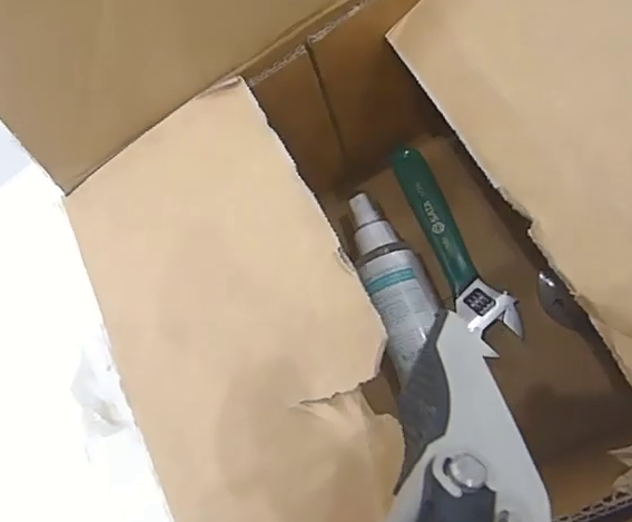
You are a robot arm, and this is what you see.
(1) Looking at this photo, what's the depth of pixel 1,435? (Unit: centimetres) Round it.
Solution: 41 centimetres
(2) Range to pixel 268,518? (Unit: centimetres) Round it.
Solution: 20 centimetres
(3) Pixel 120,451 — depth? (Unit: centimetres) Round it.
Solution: 39 centimetres
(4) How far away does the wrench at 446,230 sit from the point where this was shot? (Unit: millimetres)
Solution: 361 millimetres
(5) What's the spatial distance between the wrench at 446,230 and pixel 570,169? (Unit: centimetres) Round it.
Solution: 14 centimetres
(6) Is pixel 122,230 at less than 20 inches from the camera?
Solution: yep
